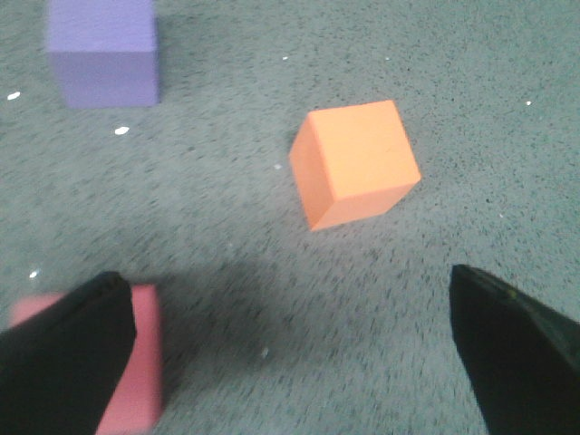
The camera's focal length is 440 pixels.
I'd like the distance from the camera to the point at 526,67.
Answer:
Somewhere near 41 centimetres.
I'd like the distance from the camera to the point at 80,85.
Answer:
Somewhere near 28 centimetres.
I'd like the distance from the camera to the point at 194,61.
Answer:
Somewhere near 34 centimetres.
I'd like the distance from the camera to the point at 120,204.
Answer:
Somewhere near 29 centimetres.
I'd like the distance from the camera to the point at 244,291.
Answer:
Somewhere near 28 centimetres.
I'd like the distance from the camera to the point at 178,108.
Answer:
Somewhere near 32 centimetres.
